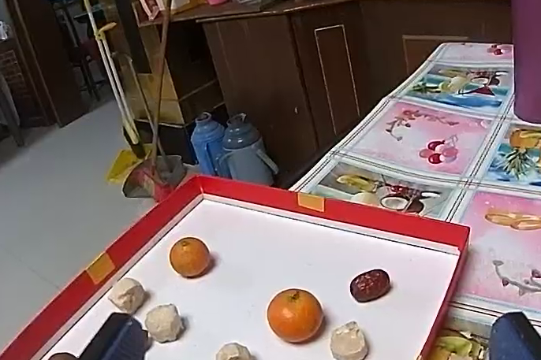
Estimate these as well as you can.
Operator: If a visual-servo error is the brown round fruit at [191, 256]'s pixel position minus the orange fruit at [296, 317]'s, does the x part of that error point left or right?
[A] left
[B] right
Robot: A
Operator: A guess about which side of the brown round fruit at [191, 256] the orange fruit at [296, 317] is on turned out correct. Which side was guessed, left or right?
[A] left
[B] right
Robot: B
